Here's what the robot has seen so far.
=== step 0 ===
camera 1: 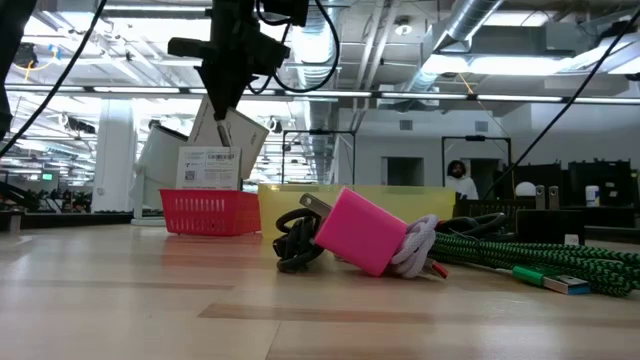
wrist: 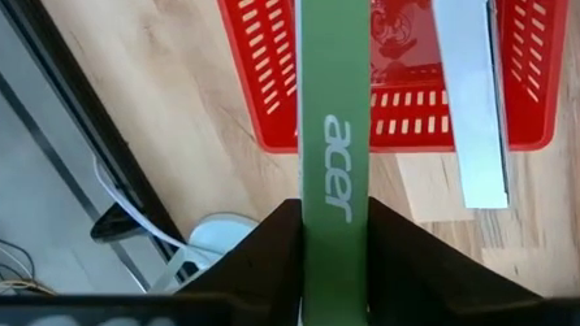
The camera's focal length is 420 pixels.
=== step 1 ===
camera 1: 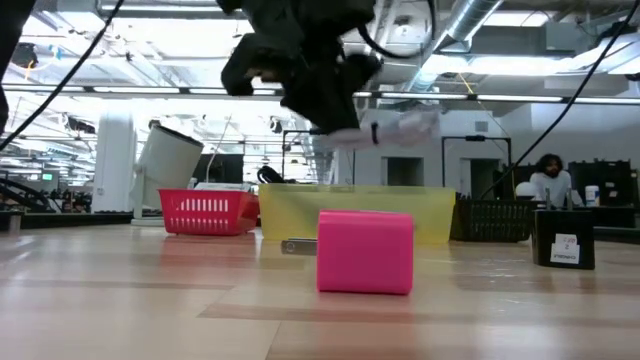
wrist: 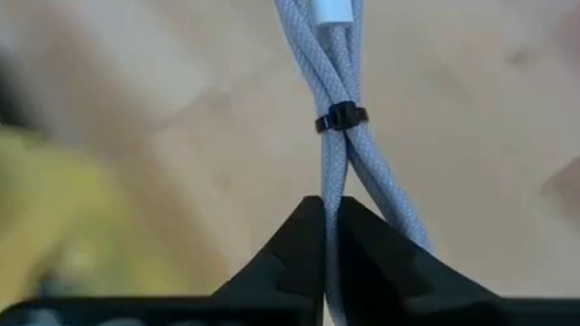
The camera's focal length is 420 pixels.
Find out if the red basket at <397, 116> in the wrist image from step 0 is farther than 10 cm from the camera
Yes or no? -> yes
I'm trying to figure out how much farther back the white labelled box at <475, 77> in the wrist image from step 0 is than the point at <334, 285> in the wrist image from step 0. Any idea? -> 3.6 cm more distance.
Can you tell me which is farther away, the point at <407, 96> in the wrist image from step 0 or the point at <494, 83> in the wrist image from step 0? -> The point at <407, 96> in the wrist image from step 0, I'd say.
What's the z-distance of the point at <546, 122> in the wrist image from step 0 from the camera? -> That's 19.0 cm.
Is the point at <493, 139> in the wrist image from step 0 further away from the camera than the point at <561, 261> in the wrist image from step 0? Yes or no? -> no
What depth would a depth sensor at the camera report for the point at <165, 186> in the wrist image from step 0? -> Somewhere near 38.6 cm.
